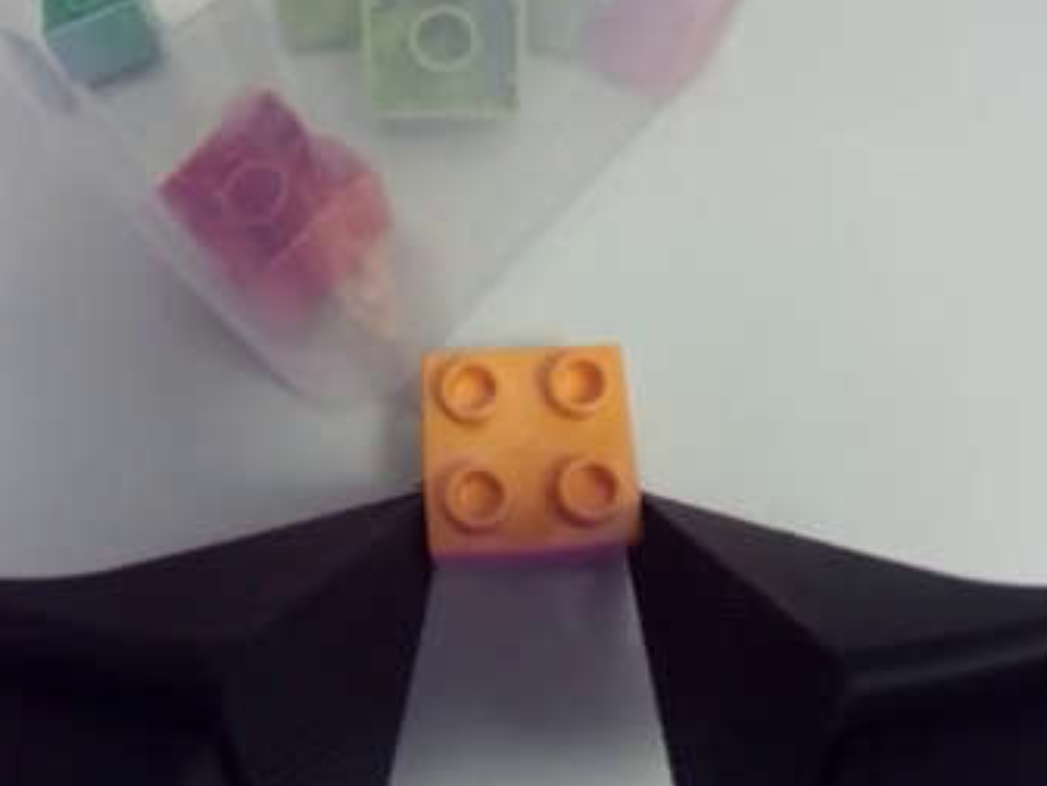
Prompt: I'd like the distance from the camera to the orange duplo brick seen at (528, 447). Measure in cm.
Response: Maybe 9.7 centimetres.

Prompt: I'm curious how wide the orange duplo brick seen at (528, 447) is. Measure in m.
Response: That'd be about 0.029 metres.

